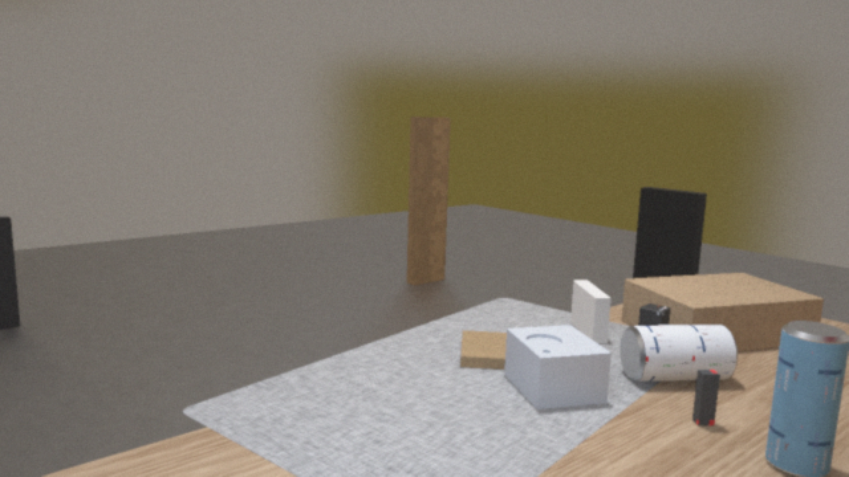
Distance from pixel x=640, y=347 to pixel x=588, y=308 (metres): 0.174
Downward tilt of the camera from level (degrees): 11
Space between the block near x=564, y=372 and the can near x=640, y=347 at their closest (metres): 0.056
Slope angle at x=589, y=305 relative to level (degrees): 90
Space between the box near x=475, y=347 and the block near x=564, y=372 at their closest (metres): 0.011
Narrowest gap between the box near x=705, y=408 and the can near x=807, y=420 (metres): 0.063
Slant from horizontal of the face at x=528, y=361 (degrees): 90
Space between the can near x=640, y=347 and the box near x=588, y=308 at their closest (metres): 0.090
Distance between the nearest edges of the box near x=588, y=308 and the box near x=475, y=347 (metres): 0.119
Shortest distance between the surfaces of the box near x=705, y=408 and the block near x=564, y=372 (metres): 0.089
